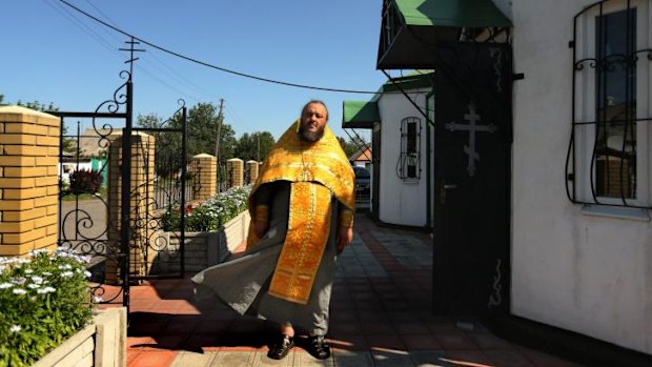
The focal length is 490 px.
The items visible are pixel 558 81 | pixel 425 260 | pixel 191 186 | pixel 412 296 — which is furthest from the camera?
pixel 191 186

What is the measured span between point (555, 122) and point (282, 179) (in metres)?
2.15

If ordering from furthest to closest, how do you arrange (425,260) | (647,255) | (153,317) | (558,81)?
(425,260)
(153,317)
(558,81)
(647,255)

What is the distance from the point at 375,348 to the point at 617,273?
1797mm

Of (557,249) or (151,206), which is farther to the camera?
(151,206)

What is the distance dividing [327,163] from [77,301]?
185 cm

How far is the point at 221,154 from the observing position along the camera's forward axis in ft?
166

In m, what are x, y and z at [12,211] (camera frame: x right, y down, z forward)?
(-2.00, 0.18, 3.10)

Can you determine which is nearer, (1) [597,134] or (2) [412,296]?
(1) [597,134]

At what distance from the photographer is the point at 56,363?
87.4 inches

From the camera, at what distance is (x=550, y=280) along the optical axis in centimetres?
381

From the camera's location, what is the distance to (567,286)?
3.68 m

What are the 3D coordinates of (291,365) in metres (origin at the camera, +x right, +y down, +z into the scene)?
(-0.24, 1.27, 3.40)

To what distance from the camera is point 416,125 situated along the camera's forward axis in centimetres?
1120

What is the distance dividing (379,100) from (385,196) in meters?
2.54

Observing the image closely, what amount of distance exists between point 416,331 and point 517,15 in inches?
110

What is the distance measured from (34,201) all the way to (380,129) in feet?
33.8

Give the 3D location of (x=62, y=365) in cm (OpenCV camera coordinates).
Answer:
(-124, 86, 229)

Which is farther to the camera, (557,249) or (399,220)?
(399,220)

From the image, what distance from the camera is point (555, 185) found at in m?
3.77

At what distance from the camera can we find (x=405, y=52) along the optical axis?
16.6ft

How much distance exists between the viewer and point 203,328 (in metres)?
4.23

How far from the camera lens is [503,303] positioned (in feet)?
13.5
